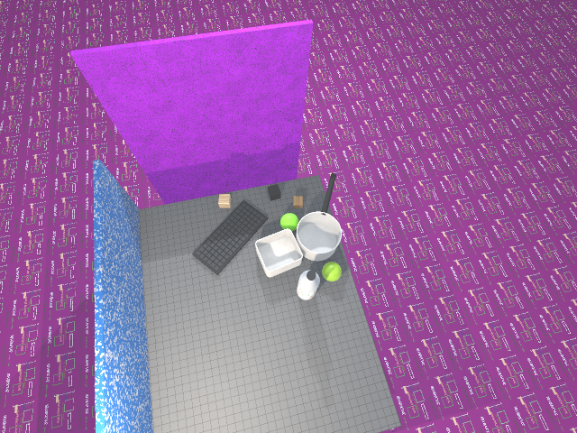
In terms of distance from the camera, does the bin near 279,253 exceed the bottle near 307,285? -> yes
Please report the distance between the lens and the pot near 319,231. [m] Just the number. -> 1.4
Depth reading at point 142,154? [m] Just the number. -> 1.6
How far away does the keyboard near 230,237 sit from the point where this was shot? [m] Just the number. -> 1.4
Let me know the depth of point 220,196. [m] Just the number. -> 1.4
What distance is point 446,412 from the camera at? [m] Just the number. -> 1.7
